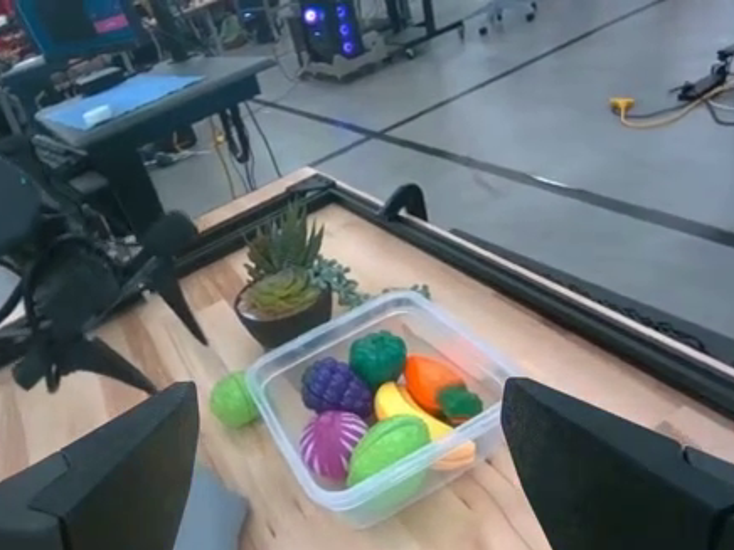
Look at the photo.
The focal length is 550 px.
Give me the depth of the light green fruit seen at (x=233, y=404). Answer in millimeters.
Around 487 mm
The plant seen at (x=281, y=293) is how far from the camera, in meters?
Around 0.527 m
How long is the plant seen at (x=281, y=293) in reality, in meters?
Around 0.076 m
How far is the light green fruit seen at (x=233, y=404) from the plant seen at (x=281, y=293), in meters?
Around 0.115 m
